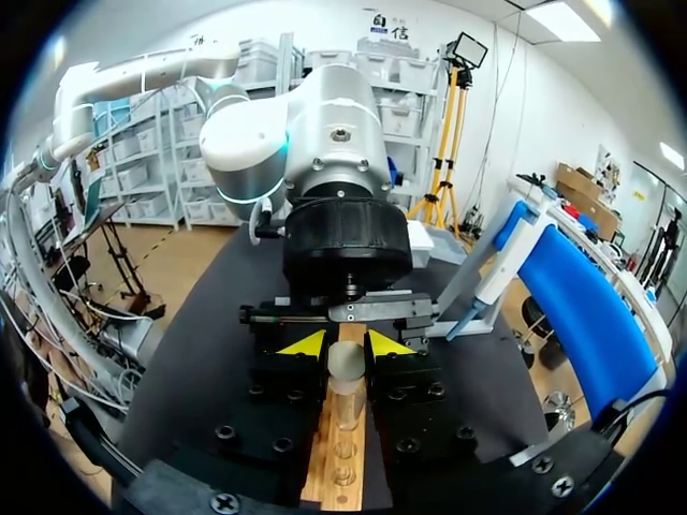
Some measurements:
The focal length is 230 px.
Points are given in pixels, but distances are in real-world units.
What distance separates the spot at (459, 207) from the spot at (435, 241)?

2.09 m

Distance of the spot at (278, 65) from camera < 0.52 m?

Nope

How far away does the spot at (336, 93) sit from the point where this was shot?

I'd estimate 0.18 m.

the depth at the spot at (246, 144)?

0.19 m or so.

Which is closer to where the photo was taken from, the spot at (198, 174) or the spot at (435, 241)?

It's the spot at (435, 241).

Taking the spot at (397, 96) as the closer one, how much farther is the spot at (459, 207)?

Roughly 0.74 m farther from the camera.

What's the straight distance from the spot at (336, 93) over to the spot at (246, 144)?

roughly 0.10 m

